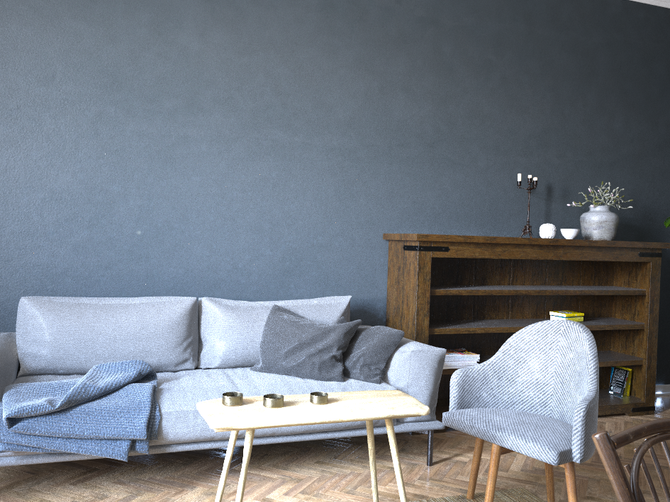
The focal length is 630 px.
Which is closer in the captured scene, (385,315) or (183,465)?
(183,465)

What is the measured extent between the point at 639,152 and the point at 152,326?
373cm

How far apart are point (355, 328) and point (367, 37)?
1.87 meters

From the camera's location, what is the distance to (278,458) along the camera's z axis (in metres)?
3.18

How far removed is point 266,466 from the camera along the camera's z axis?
3062 millimetres

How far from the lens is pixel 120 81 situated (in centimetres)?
343

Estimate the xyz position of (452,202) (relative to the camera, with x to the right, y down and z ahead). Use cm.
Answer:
(78, -32, 418)

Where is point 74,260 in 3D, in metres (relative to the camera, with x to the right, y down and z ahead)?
(-1.40, 0.05, 3.38)

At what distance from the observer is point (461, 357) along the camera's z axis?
12.4 feet

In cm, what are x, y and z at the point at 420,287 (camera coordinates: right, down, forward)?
(50, 21, 363)

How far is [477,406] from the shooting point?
276 centimetres

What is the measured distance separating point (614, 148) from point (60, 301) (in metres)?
3.87

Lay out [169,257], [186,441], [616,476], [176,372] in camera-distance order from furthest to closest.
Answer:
[169,257] > [176,372] > [186,441] > [616,476]

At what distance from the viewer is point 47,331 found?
2.99m

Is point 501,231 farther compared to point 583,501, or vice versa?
point 501,231

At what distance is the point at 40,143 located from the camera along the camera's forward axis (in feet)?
10.8

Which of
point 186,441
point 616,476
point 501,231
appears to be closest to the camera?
point 616,476

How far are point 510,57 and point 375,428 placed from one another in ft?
8.90

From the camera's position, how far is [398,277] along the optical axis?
3854 millimetres

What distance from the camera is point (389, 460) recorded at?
3.21 m

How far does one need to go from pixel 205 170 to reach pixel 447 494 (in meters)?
2.15

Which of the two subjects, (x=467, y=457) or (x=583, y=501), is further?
(x=467, y=457)

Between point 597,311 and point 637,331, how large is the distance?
11.5 inches
